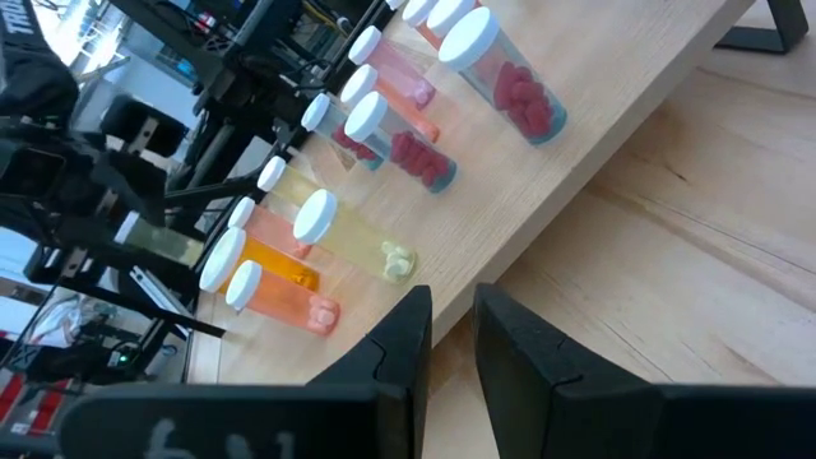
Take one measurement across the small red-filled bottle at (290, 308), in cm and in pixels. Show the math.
Real size: about 7.1 cm
Endpoints: (232, 280), (333, 329)
Size in pixels = sqrt((333 - 232)^2 + (329 - 280)^2) = 112 px
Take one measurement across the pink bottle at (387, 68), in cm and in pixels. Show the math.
Real size: about 6.7 cm
Endpoints: (358, 38), (425, 106)
Size in pixels = sqrt((425 - 358)^2 + (106 - 38)^2) = 95 px
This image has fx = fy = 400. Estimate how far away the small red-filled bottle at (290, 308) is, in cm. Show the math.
Distance = focal length * real size / size in pixels = 400 * 7.1 / 112 = 25.4 cm
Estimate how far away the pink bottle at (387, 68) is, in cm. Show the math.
Distance = focal length * real size / size in pixels = 400 * 6.7 / 95 = 28.2 cm
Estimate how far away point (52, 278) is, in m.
0.378
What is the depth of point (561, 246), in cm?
21.0
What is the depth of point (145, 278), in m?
0.647
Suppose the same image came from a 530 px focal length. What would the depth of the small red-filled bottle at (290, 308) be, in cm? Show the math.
Distance = focal length * real size / size in pixels = 530 * 7.1 / 112 = 33.6 cm
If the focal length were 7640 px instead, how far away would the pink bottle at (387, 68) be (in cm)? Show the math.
Distance = focal length * real size / size in pixels = 7640 * 6.7 / 95 = 538.8 cm
